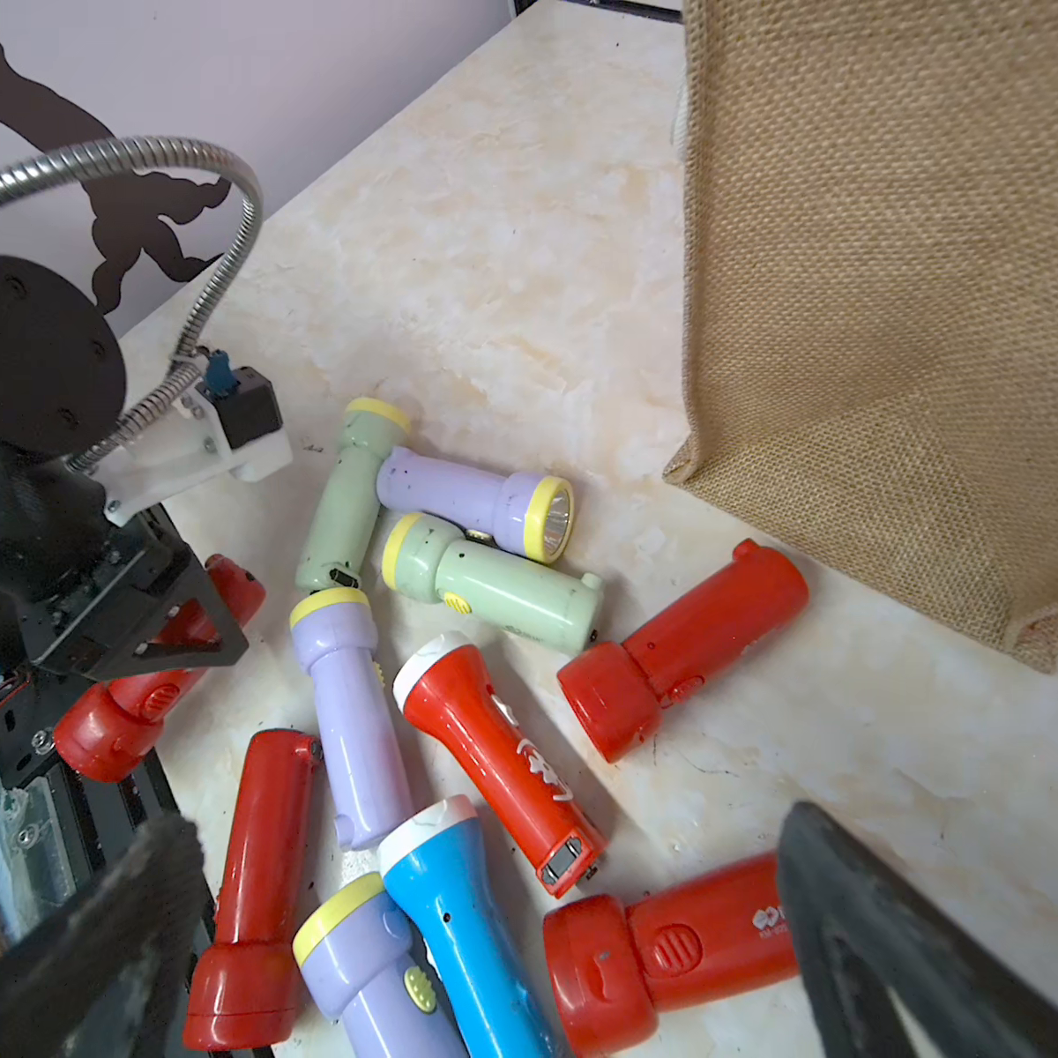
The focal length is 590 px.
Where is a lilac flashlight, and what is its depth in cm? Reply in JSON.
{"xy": [519, 509], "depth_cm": 32.1}
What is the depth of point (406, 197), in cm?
56.3
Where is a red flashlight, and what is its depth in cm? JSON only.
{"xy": [625, 681], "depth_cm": 26.5}
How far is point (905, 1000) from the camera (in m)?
0.069
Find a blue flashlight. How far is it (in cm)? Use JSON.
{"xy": [431, 853], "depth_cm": 25.1}
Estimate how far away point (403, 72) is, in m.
0.686
